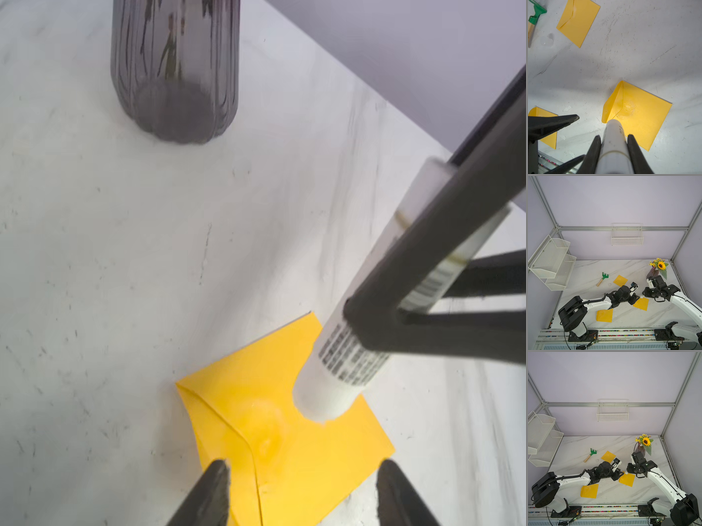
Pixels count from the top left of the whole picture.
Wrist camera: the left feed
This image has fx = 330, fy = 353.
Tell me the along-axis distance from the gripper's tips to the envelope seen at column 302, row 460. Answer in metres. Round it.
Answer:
about 0.08 m
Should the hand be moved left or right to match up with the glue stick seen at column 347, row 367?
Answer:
right
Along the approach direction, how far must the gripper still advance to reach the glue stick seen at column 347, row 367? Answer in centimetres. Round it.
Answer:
about 3 cm
